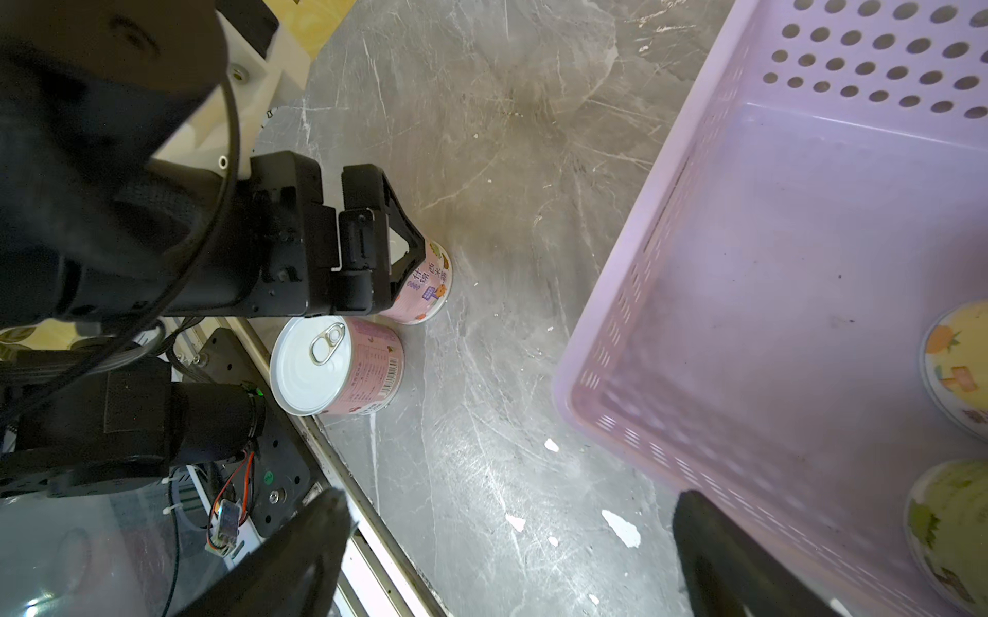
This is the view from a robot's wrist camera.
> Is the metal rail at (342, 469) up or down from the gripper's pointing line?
Shift down.
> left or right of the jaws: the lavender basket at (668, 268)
Should be right.
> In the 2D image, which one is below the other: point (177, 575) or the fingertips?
Point (177, 575) appears below the fingertips in the 2D image.
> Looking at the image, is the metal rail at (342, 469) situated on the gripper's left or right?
Going by the photo, left.
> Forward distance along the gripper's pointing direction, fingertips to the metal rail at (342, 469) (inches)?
Something like 6 inches.
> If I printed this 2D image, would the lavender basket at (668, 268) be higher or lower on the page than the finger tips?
The lavender basket at (668, 268) is higher in the 2D image.
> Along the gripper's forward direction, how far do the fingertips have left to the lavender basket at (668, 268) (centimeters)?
Estimated 17 centimeters.
